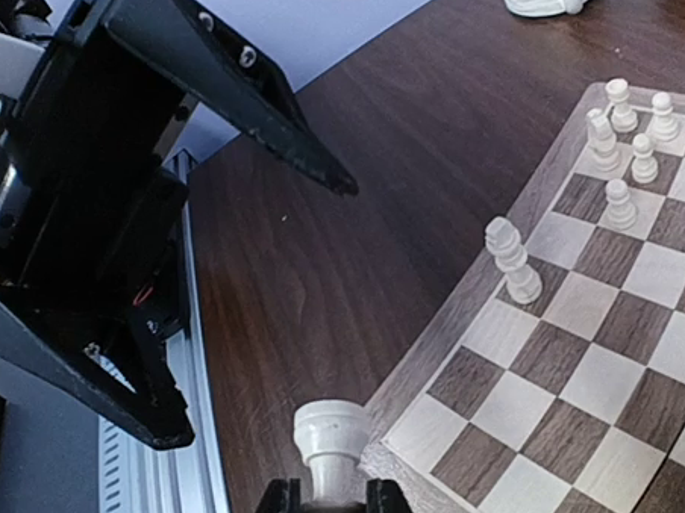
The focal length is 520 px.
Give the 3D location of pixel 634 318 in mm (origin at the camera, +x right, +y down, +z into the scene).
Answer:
(135, 30, 212)

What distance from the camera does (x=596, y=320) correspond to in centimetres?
22.3

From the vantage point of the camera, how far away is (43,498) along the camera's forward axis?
383mm

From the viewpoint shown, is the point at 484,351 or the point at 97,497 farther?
the point at 97,497

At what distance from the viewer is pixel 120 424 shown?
4.81 inches

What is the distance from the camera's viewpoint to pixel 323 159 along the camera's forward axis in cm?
11.1

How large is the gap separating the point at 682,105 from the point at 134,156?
301mm

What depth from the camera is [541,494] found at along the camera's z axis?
0.191m

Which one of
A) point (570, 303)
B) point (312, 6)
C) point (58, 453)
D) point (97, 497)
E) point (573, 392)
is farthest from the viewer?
point (312, 6)

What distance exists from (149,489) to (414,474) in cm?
21.2

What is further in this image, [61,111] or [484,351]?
[484,351]

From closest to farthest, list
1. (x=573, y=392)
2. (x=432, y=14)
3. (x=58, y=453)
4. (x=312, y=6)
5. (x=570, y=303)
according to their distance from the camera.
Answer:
1. (x=573, y=392)
2. (x=570, y=303)
3. (x=58, y=453)
4. (x=432, y=14)
5. (x=312, y=6)

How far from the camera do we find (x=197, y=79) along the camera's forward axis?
111 mm

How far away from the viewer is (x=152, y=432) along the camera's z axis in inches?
4.82

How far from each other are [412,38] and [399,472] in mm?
450

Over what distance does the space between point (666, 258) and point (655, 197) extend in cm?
3.9

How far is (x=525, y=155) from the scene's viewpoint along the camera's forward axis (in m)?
0.341

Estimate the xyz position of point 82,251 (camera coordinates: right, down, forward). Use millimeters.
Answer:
(-92, -1, 167)

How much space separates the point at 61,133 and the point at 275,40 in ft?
1.695

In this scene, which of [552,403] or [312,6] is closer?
[552,403]

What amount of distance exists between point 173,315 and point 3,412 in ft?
1.011

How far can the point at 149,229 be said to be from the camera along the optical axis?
176 mm

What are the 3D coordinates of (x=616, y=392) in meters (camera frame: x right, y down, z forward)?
(0.119, 0.060, 0.198)
